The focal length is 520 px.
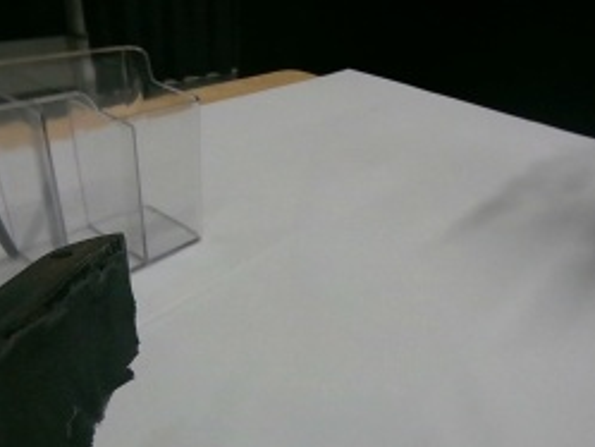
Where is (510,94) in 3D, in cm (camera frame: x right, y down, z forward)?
(51.6, -31.3, 122.7)

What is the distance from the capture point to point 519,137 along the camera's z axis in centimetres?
52.9

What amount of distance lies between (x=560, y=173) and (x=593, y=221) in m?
0.089

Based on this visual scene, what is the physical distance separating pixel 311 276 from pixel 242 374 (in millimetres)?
83

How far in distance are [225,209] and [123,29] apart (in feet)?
6.990

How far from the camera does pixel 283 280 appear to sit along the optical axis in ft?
0.941

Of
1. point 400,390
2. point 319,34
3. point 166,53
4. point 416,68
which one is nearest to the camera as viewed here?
point 400,390

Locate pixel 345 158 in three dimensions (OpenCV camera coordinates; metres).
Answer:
(0.042, -0.055, 0.444)

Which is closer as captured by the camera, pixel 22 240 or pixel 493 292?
pixel 22 240

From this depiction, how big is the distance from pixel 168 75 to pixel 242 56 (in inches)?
39.63

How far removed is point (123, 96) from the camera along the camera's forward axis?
0.295 metres

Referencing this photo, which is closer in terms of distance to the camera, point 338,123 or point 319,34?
point 338,123

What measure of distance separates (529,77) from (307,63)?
663 millimetres

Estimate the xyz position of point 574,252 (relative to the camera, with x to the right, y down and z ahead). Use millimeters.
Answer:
(187, 19, 335)

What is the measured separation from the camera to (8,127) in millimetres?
210

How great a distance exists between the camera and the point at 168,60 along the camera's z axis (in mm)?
2447

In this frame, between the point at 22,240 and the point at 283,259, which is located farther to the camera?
the point at 283,259

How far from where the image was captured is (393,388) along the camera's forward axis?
223mm

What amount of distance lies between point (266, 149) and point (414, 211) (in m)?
0.147

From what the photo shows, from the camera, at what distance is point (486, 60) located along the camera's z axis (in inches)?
48.89

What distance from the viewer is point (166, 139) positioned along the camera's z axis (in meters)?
0.267

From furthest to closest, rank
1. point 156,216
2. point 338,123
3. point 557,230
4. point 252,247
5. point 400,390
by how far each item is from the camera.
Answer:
point 338,123 → point 557,230 → point 252,247 → point 156,216 → point 400,390

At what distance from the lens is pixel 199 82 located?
8.529ft
